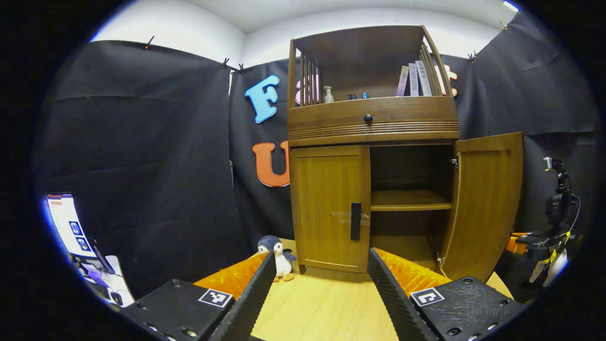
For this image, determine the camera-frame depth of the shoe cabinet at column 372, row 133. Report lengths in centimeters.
48.8cm.
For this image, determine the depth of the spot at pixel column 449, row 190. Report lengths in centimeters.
44.3cm.
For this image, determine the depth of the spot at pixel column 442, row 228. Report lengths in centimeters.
49.0cm.
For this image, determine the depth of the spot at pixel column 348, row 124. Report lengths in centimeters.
51.8cm.
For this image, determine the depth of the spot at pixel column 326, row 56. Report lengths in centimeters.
73.0cm.
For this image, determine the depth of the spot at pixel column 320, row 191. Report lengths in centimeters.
57.7cm.
